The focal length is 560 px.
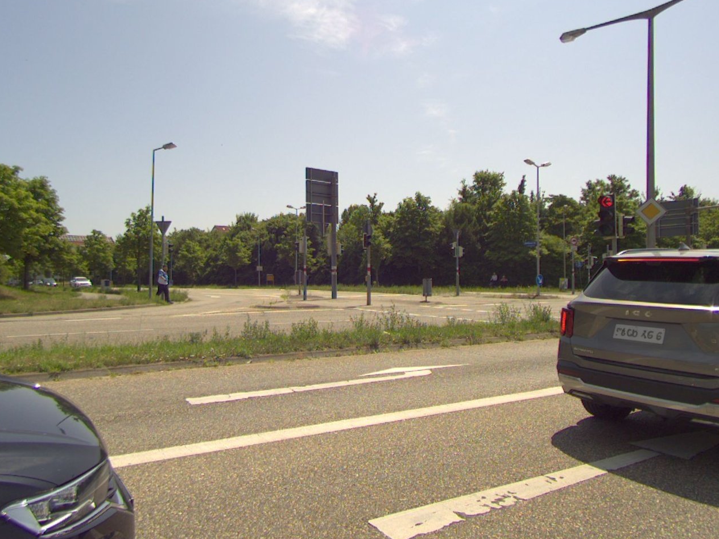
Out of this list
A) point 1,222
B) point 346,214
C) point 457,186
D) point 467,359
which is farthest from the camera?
point 346,214

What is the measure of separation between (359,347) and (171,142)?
65.0 feet

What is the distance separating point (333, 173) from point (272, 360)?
22978 mm

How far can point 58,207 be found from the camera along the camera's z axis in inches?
1445

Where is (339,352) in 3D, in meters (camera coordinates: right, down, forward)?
(-0.35, 1.35, 9.50)

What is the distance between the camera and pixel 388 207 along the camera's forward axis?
77986 mm

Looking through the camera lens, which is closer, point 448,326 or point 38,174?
point 448,326

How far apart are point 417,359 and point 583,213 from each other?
55.7 m

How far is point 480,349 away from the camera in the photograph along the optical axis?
10537 mm

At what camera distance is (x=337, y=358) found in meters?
8.92

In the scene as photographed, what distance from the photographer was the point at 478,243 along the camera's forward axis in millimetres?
61391

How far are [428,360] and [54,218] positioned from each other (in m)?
35.9

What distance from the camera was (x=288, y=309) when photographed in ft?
61.2

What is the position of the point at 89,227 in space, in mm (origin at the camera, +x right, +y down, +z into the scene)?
(-25289, -3812, 50028)

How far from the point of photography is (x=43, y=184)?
36281 millimetres

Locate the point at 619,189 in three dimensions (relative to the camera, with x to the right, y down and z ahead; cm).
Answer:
(2958, -887, 6803)

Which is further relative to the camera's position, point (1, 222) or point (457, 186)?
point (457, 186)

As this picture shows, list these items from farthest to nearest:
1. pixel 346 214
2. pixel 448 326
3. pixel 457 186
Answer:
pixel 346 214
pixel 457 186
pixel 448 326

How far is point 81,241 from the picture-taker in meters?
50.5

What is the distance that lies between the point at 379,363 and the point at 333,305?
1169 centimetres

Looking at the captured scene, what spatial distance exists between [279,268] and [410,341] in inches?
2704

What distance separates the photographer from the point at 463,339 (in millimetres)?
11533

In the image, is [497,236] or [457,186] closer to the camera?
[497,236]
